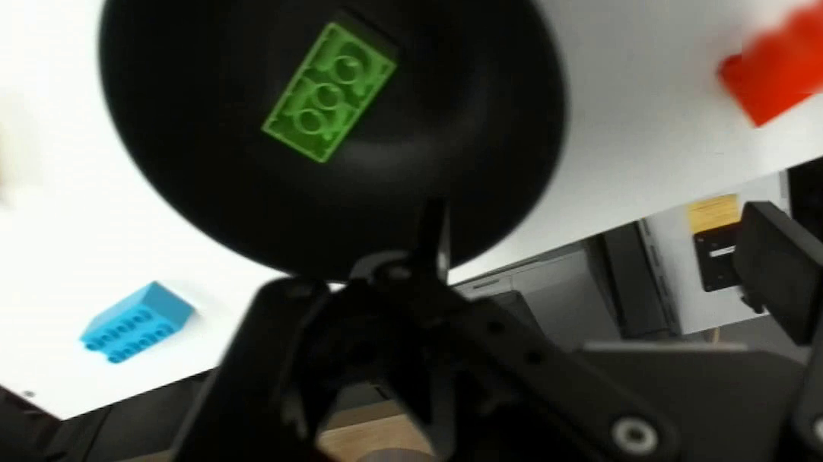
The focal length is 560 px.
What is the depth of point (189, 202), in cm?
23.3
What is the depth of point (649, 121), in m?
0.287
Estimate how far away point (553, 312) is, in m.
1.142
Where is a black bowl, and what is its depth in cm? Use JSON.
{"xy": [471, 104], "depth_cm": 26.7}
